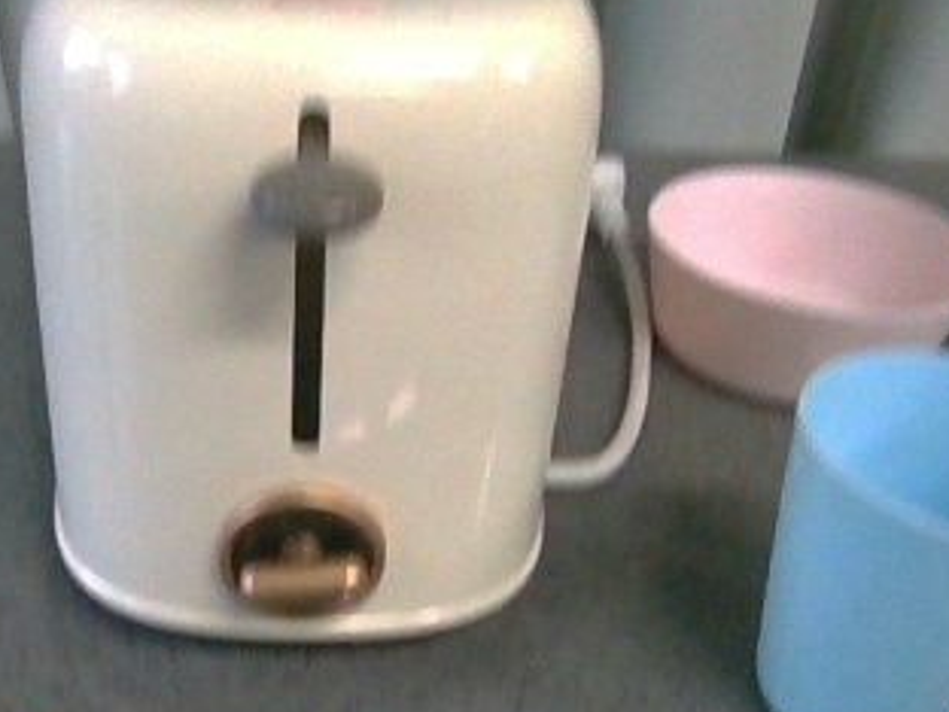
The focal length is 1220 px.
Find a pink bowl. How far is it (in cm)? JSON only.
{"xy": [783, 269], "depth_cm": 48.3}
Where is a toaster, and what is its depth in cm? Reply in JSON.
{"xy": [311, 156], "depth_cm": 22.5}
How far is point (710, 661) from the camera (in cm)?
31.8
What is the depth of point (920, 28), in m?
0.584
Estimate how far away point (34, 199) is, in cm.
25.8
